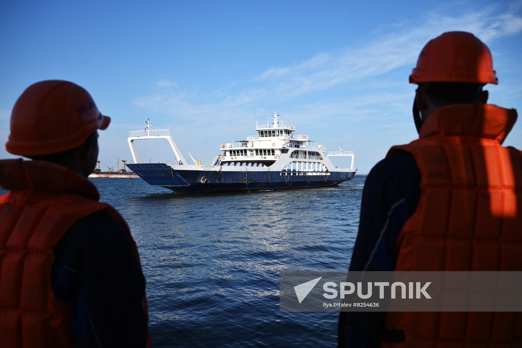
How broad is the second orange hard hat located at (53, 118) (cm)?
19.7 cm
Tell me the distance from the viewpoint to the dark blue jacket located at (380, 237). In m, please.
1.262 m
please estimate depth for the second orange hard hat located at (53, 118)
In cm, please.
119.7 cm
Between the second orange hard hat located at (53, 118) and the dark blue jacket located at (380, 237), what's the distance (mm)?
964 mm
